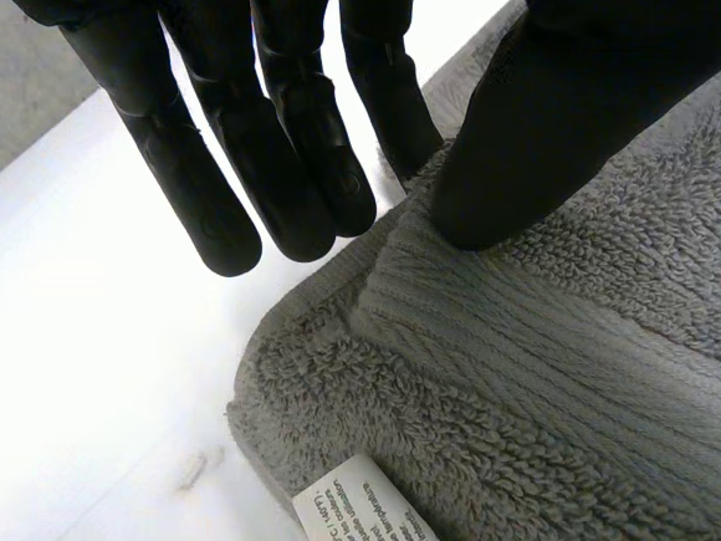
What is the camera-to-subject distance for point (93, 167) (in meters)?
0.46

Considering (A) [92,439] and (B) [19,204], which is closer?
(A) [92,439]

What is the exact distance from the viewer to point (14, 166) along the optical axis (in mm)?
581

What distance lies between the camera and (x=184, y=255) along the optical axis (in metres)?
0.31

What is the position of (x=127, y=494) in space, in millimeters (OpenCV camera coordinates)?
(-105, 101, 218)

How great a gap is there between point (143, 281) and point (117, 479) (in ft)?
0.41

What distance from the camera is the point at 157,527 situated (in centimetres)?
20.2

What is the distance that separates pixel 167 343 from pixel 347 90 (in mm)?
204

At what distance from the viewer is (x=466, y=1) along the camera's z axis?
33.1 cm

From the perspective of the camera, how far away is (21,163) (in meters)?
0.57

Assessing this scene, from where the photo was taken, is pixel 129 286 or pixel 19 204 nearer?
pixel 129 286

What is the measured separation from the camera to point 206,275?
28.4cm

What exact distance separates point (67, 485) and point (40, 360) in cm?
10.7

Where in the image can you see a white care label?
[362, 511]

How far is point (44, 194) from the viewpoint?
1.559 ft

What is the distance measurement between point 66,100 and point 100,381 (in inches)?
19.10

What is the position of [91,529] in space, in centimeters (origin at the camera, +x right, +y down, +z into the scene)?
(-12.0, 11.5, 21.6)

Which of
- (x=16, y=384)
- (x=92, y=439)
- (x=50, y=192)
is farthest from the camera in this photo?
(x=50, y=192)
